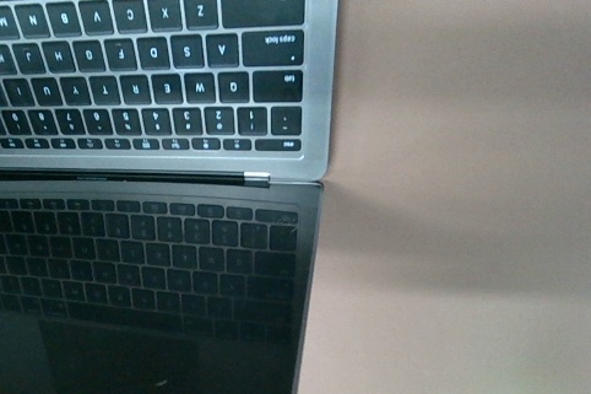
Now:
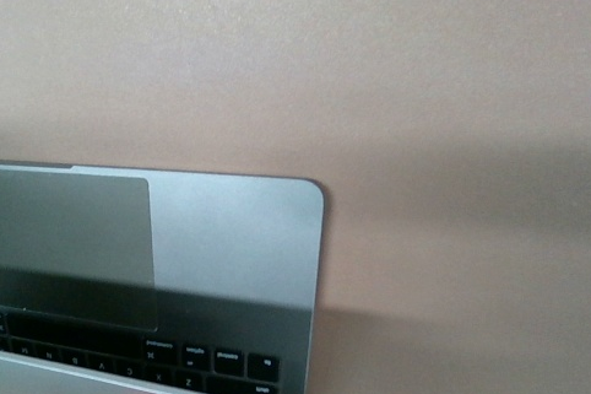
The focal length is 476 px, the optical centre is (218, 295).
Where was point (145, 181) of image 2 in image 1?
out of view
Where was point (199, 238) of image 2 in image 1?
out of view
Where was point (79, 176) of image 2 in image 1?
out of view
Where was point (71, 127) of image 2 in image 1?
out of view
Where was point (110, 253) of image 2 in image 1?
out of view
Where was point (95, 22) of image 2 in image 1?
out of view
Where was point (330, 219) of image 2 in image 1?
out of view
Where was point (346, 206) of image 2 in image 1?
out of view
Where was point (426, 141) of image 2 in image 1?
out of view
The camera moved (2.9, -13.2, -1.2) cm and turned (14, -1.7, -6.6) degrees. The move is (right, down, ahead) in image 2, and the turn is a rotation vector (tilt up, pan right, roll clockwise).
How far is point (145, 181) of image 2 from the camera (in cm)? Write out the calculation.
Same point in image 1: out of view, so can't triangulate
Estimated depth ~ 23.3 cm
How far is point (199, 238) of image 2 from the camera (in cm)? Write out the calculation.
Same point in image 1: out of view, so can't triangulate
Estimated depth ~ 23.7 cm
